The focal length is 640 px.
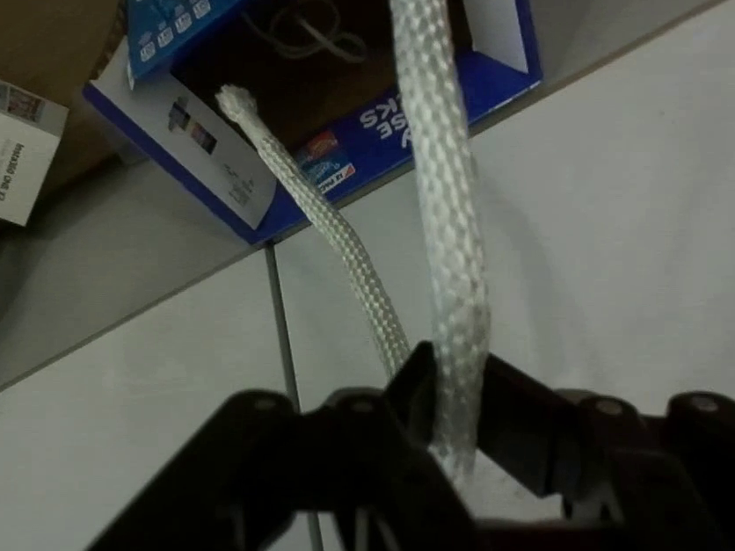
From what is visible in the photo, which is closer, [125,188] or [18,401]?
[18,401]

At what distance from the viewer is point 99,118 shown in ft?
2.079

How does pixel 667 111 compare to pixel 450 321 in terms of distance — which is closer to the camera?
pixel 450 321

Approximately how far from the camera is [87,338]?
1.698 ft

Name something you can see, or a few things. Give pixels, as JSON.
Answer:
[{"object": "white braided cord", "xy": [445, 189]}]

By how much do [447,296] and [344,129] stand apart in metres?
0.386

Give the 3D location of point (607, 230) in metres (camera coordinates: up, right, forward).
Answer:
(0.024, 0.130, 0.359)

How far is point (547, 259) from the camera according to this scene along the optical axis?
364 mm

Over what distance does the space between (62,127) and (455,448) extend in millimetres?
562

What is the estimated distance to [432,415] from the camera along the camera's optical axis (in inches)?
5.88

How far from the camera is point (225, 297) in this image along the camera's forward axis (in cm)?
46.8

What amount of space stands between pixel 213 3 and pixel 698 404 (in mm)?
342

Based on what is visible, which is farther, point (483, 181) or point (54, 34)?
point (54, 34)

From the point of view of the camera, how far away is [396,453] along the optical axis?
10.4cm

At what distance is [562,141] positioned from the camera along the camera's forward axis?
418mm

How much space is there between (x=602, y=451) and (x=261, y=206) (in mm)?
407

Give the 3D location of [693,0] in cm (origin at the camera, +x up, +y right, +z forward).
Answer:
(18.3, 21.5, 44.6)

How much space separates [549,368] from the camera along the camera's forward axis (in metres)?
0.320
